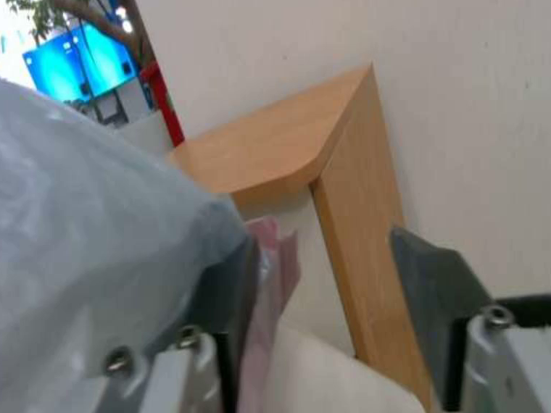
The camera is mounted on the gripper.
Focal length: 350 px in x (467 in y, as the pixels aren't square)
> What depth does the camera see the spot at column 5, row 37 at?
505.6 cm
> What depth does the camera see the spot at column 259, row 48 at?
66.1 cm
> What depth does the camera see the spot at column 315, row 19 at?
61.0 cm
